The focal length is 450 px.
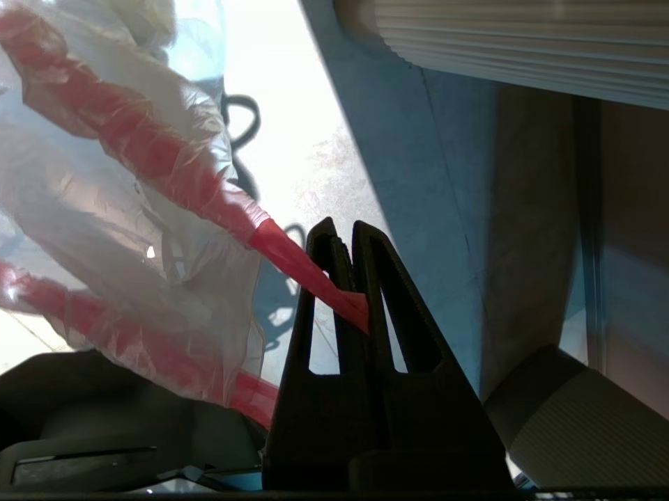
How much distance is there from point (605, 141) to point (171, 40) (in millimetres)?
749

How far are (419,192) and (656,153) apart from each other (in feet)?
1.31

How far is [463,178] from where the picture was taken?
0.74m

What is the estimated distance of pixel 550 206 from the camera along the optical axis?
87.4cm

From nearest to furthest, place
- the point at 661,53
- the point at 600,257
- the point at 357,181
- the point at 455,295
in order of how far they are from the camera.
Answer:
the point at 661,53, the point at 357,181, the point at 455,295, the point at 600,257

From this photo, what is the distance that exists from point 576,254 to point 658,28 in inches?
31.99

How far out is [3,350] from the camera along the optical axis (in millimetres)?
522

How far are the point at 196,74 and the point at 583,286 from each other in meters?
0.94

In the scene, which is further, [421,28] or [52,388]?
[52,388]

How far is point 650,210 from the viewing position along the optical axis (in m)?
0.83

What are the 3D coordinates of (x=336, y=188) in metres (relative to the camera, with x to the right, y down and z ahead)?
(0.000, -0.088, 0.638)

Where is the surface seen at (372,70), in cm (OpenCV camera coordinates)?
(4.8, -23.5, 59.0)

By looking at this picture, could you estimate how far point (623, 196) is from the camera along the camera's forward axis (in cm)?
86.1

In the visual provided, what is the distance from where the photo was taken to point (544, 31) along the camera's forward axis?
307mm

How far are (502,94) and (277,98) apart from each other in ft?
1.22

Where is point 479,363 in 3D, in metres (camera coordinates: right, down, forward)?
(0.308, 0.244, 0.981)

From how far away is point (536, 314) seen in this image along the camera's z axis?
100.0 cm

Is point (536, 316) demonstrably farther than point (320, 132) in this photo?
Yes

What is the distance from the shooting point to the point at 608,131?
0.80 m

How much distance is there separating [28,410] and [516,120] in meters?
0.83

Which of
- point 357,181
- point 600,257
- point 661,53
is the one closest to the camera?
point 661,53

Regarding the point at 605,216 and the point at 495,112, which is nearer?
the point at 495,112

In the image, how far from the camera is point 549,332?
1.06 m
